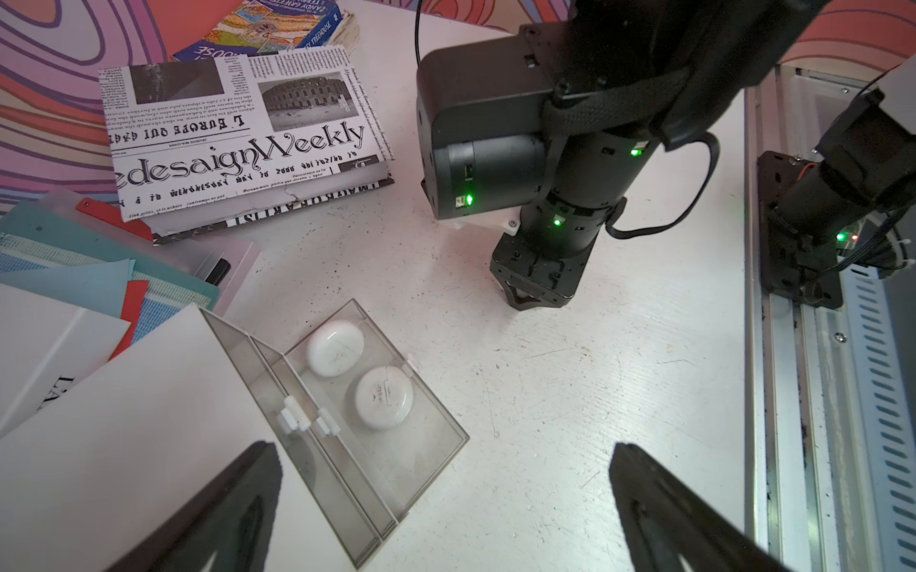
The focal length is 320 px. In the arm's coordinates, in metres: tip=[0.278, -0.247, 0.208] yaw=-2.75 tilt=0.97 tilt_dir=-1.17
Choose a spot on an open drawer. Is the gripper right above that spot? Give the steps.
Open drawer: pixel (416, 465)
Spot straight below the gripper: (463, 465)
Gap right in the image ≈ -0.040 m
Gap up in the image ≈ 0.000 m
Image right, in the arm's axes = (cos(yaw), sin(yaw)) = (cos(-2.75), sin(-2.75)) = (-0.924, -0.382)
Image up, in the arm's axes = (-sin(yaw), cos(yaw)) = (0.382, -0.924)
Move = gap right · image right + gap up · image up = -0.040 · (-0.924, -0.382) + 0.000 · (0.382, -0.924) = (0.037, 0.015) m
Goal = tip + move = (0.278, -0.247) + (0.037, 0.015) = (0.315, -0.232) m
Distance to move = √(0.037² + 0.015²) = 0.040 m
Lined up (within 0.02 m)? 0.040 ≥ 0.02, so no
